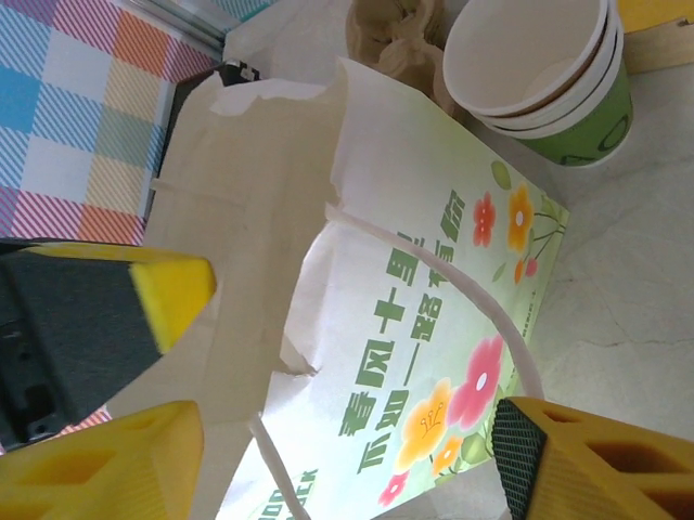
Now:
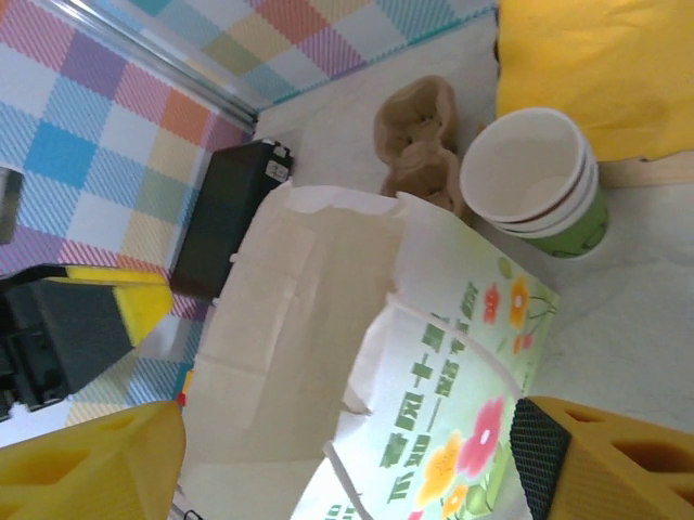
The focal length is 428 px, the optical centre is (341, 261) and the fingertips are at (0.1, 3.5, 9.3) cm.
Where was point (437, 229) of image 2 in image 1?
[398, 111]
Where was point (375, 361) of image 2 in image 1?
[317, 301]
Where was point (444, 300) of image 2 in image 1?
[415, 215]
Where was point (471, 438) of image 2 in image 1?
[464, 385]
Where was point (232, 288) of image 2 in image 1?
[159, 223]
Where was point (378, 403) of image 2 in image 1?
[326, 358]
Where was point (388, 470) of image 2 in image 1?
[353, 437]
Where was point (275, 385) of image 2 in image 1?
[227, 336]
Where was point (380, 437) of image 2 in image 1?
[335, 400]
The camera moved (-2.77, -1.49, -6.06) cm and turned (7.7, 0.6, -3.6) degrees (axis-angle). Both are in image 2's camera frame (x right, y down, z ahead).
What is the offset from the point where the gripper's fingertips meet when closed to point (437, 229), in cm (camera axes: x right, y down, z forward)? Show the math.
In image 1: (398, 111)
Lens distortion: small
With the camera's turn undone = (398, 111) rotated by (-7.7, -0.6, 3.6) degrees = (399, 177)
Shift in y = 177 - 229 = -52 px
Pixels from centre = 177 - 261 = -84 px
Depth = (focal length · move down - pixels from centre · move ahead) / shift = (428 · (-1.49) - (-84) · (-6.06)) / (-52) = (-637.72 - 509.04) / (-52) = -1146.76 / (-52) = 22.1 cm
Right of the camera = (x - centre x) · depth / focal length = (437 - 341) · 22.1 / 428 = 5.0 cm
Down from the camera = (y - centre y) · depth / focal length = (229 - 261) · 22.1 / 428 = -1.7 cm
Offset = (right, down, depth) - fingertips = (5.0, -1.7, 22.1) - (0.1, 3.5, 9.3) = (4.9, -5.2, 12.8) cm
Is that point where the fingertips would close? no
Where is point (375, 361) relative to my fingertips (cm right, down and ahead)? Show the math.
In image 1: (317, 301)
Lens distortion: small
With the camera's turn undone = (317, 301) rotated by (-7.7, -0.6, 3.6) degrees = (308, 358)
Shift in x = 308 - 375 = -67 px
Pixels from centre = 308 - 341 = -33 px
Depth = (focal length · move right - pixels from centre · move ahead) / shift = (428 · (-2.77) - (-33) · (-6.06)) / (-67) = (-1185.56 - 199.98) / (-67) = -1385.54 / (-67) = 20.7 cm
Right of the camera = (x - centre x) · depth / focal length = (375 - 341) · 20.7 / 428 = 1.6 cm
Down from the camera = (y - centre y) · depth / focal length = (361 - 261) · 20.7 / 428 = 4.8 cm
Offset = (right, down, depth) - fingertips = (1.6, 4.8, 20.7) - (0.1, 3.5, 9.3) = (1.5, 1.3, 11.4) cm
Is that point where the fingertips would close? no
